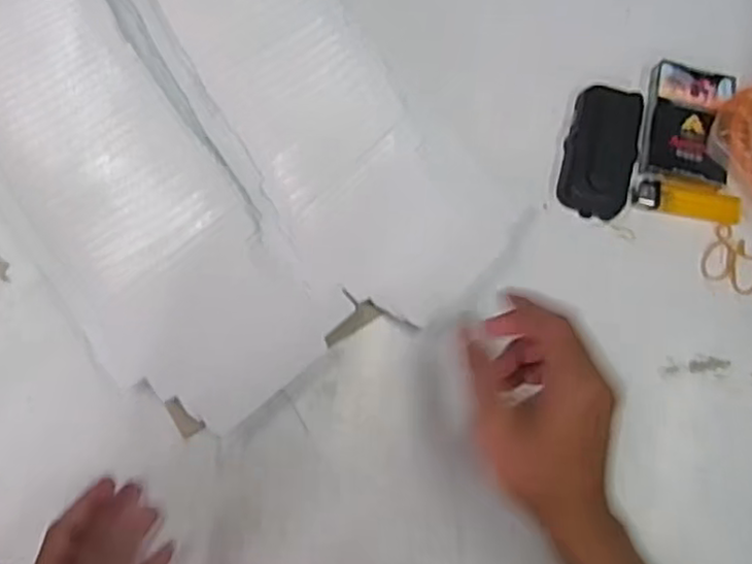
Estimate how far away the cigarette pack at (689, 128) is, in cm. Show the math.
Endpoints: (696, 68), (680, 177)
Actual size ≈ 8.8 cm
Apparent size = √((696 - 680)² + (177 - 68)²) = 110 px
Focal length ≈ 690 px
Depth = focal length · actual size / apparent size = 690 · 8.8 / 110 = 55.2 cm
